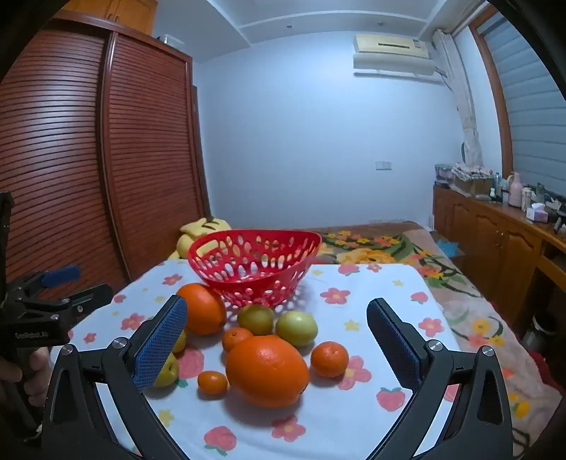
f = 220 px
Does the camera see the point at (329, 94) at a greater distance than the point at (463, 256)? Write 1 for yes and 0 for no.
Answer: 1
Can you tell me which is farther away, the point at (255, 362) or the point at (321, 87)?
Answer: point at (321, 87)
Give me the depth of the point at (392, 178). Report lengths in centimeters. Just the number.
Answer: 192
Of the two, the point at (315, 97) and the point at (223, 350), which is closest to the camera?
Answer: point at (223, 350)
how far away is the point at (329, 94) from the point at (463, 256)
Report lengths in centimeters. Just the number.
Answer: 189
